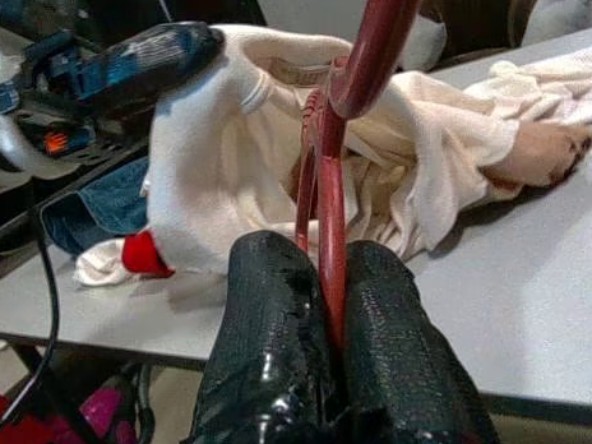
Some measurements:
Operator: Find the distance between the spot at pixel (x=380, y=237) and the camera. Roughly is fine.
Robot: Approx. 42 centimeters
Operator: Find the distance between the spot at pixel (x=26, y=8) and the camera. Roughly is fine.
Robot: Approx. 24 centimeters
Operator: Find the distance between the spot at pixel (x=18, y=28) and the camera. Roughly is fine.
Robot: Approx. 25 centimeters
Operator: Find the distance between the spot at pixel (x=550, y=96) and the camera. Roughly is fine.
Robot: Approx. 55 centimeters
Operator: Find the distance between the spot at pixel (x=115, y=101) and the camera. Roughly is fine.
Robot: Approx. 25 centimeters
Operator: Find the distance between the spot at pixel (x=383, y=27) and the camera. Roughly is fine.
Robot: Approx. 6 centimeters
